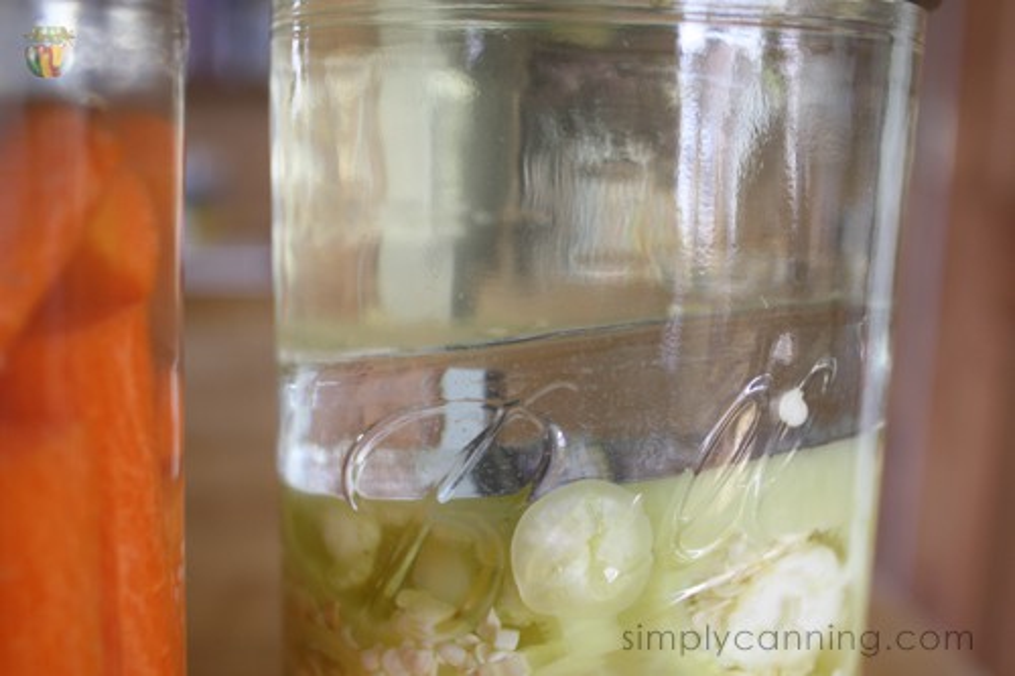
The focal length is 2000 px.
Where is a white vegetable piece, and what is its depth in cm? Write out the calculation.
Location: (583, 551)
Endpoints: (518, 591), (642, 510)
Size in the image = sqrt((642 - 518)^2 + (591 - 510)^2) = 148 px
Physical size: about 2.1 cm
Distance from the camera = focal length * physical size / size in the image = 2000 * 2.1 / 148 = 28.4 cm
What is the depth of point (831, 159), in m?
0.30
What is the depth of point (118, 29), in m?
0.27
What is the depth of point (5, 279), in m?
0.26
